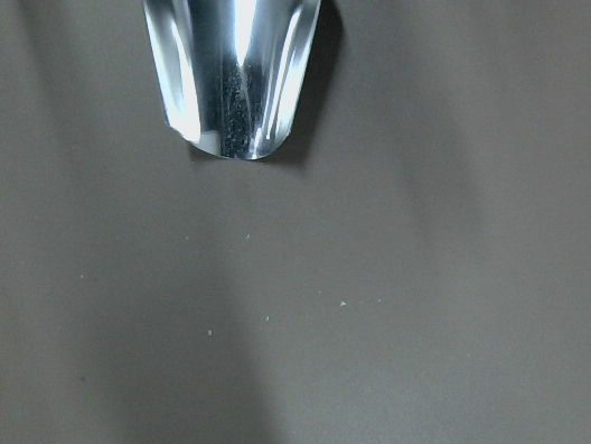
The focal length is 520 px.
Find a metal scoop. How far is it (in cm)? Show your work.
Pixel: (230, 56)
Endpoints: (159, 80), (302, 80)
Size in the image = 302 - 159 = 143 px
Real size ~ 7.7 cm
Distance from the camera = focal length * real size / size in the image = 520 * 7.7 / 143 = 28.0 cm
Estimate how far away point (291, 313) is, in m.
0.314
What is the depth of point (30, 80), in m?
0.303
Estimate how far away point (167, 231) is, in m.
0.310
